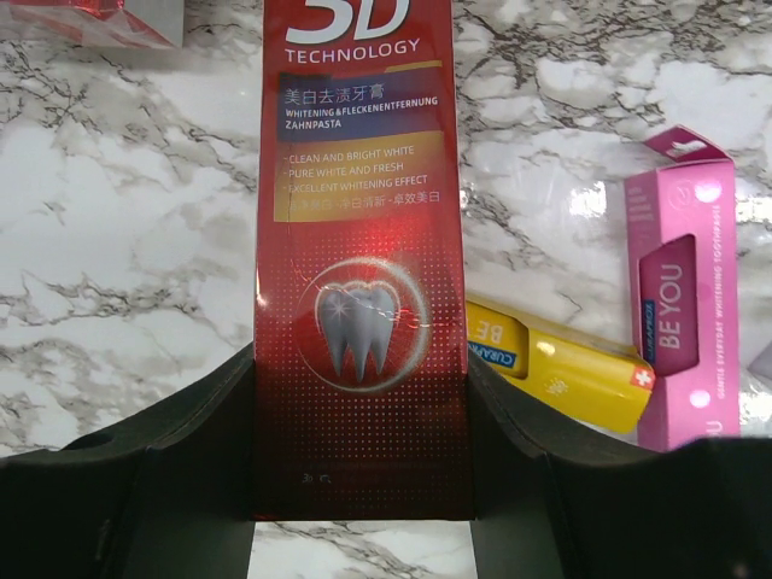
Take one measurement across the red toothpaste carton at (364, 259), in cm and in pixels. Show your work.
Physical span: about 5.4 cm
Opposite edges: (257, 259), (462, 259)
Span in pixels = 462 - 257 = 205 px
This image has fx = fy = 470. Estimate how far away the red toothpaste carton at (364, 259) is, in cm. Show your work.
Distance = focal length * physical span / span in pixels = 470 * 5.4 / 205 = 12.4 cm
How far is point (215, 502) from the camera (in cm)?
8.6
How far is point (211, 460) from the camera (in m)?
0.084
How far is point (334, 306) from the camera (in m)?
0.122
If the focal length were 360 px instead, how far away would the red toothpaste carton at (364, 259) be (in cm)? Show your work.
Distance = focal length * physical span / span in pixels = 360 * 5.4 / 205 = 9.5 cm
